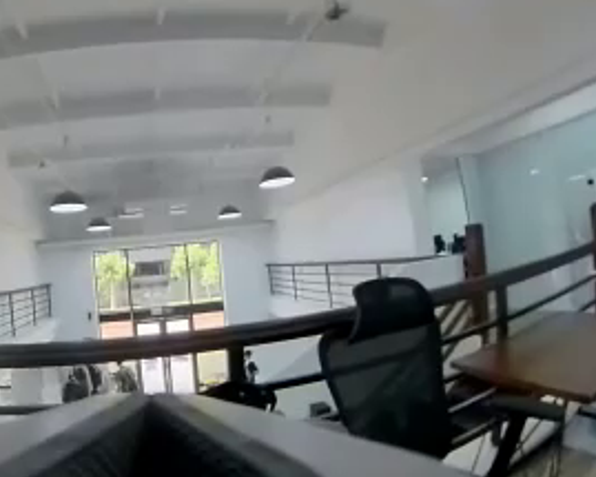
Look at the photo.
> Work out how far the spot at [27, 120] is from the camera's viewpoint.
323.9 cm.
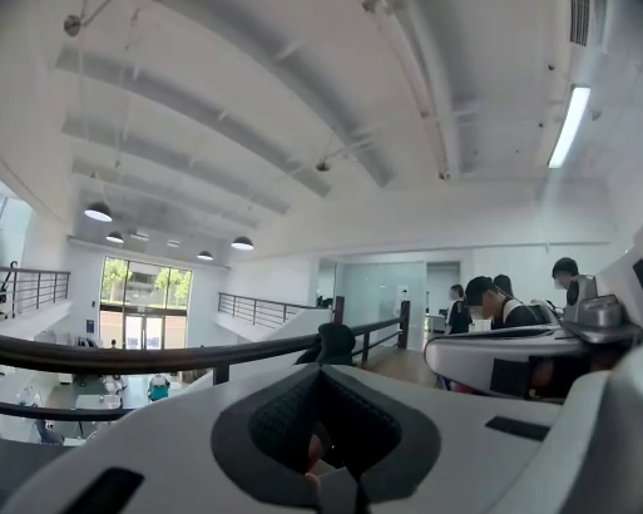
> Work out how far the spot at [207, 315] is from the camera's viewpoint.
591.7 cm.
